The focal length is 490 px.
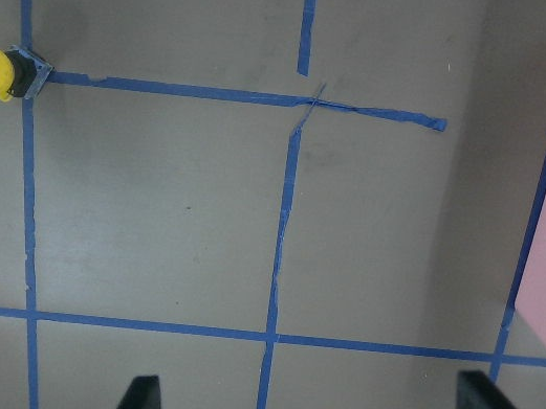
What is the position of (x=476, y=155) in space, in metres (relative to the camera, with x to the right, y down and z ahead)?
(0.187, -0.045, 0.449)

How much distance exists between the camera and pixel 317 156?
448 mm

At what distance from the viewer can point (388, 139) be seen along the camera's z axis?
445 mm

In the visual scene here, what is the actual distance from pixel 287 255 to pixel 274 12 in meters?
0.22

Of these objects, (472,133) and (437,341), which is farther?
(437,341)

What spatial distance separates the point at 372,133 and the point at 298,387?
0.886 feet

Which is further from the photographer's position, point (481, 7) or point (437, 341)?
point (437, 341)

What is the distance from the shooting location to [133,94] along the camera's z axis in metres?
0.43

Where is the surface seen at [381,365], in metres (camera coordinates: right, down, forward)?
(0.112, 0.166, 0.498)

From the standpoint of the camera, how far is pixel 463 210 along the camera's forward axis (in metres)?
0.46

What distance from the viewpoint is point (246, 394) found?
0.51 meters

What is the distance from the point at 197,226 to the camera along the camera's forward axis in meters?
0.46

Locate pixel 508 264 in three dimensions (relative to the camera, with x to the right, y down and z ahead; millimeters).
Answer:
(229, 58, 474)

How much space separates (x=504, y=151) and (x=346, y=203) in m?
0.15

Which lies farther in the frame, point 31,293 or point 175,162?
point 31,293

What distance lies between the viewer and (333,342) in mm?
491

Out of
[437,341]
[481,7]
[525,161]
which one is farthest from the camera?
[437,341]

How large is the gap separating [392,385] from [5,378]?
1.320ft

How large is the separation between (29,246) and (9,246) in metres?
0.02

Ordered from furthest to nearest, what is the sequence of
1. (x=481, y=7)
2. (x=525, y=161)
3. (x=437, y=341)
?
(x=437, y=341) > (x=525, y=161) > (x=481, y=7)

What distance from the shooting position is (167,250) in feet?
1.54

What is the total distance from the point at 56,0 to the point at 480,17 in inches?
14.33

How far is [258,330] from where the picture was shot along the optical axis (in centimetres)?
48.8
